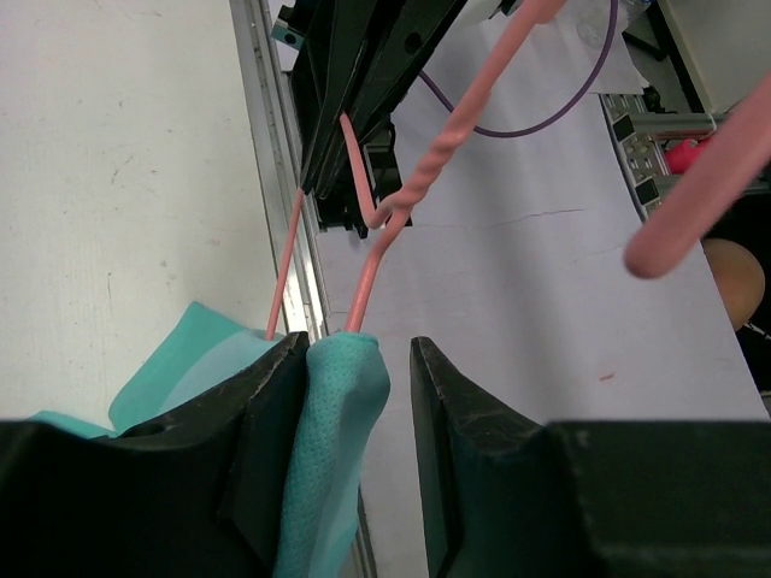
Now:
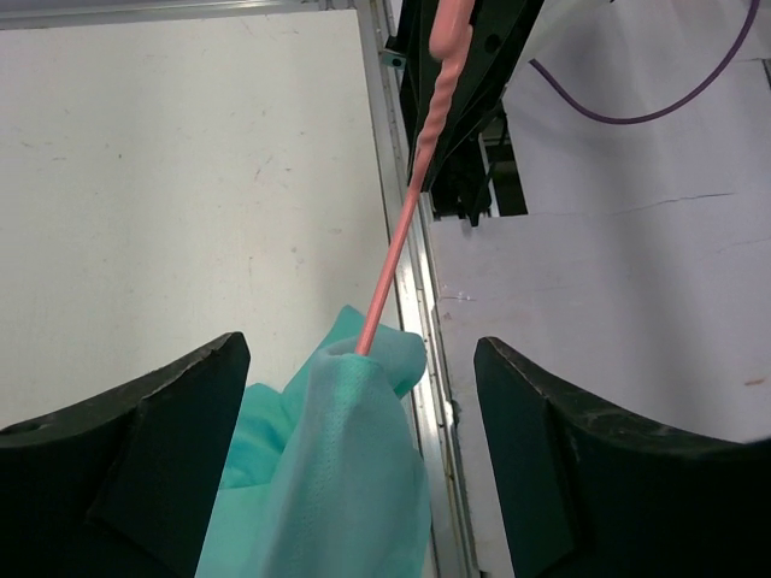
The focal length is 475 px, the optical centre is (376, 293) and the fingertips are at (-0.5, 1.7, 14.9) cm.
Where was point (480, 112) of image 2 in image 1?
[380, 115]
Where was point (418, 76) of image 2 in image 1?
[325, 68]
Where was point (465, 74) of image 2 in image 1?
[380, 71]
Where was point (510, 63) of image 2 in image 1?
[416, 68]
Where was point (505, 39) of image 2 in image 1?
[427, 40]
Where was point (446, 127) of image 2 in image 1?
[354, 125]
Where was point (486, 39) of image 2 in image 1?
[406, 37]
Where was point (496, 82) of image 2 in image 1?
[400, 86]
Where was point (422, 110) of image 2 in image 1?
[328, 105]
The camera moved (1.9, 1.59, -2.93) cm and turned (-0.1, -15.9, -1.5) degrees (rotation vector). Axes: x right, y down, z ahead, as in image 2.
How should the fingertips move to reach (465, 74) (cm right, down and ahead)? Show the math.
Match in image 1: (380, 71)
Lens distortion: small
Without the rotation = (380, 71) rotated by (0.1, 15.9, 1.5) degrees = (522, 62)
Parallax in x = 522 − 465 = 57 px
Pixels from centre = 522 − 376 = 146 px
Depth = (focal length × move right − pixels from centre × move ahead) / parallax = (475 × 1.9 − 146 × (-2.93)) / 57 = (902.5 − (-427.78)) / 57 = 1330.28 / 57 = 23.3 cm
Right of the camera ≈ 4.4 cm
Down from the camera ≈ -10.9 cm
From the fingertips = (right, down, depth) − fingertips = (4.4, -10.9, 23.3) − (-0.5, 1.7, 14.9) = (4.9, -12.6, 8.4) cm
Between the fingers? no
